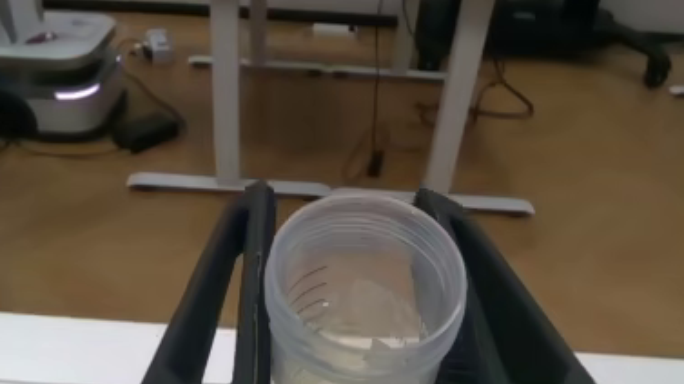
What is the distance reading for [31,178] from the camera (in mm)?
1679

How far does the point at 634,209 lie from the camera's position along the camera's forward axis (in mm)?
1841

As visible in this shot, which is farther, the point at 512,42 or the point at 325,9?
the point at 325,9

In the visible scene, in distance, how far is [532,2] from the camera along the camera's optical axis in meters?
2.90

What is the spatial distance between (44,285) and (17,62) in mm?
776

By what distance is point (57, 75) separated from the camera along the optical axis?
178.6 cm

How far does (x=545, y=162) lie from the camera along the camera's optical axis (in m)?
2.03

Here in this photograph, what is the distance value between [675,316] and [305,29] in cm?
210.6

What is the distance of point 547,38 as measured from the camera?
2.80 metres

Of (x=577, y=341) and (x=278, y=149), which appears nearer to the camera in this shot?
(x=577, y=341)

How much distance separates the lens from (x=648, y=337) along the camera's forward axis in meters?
1.38

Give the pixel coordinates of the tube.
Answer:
[361,355]

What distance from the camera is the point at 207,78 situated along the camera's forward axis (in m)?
2.38

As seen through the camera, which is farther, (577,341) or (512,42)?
(512,42)

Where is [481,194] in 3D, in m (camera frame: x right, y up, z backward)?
(0.418, -0.011, -1.826)

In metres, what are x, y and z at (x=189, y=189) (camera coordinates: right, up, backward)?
(-0.448, 0.007, -1.700)

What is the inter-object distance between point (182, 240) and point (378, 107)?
1.04m

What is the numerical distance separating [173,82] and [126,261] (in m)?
1.09
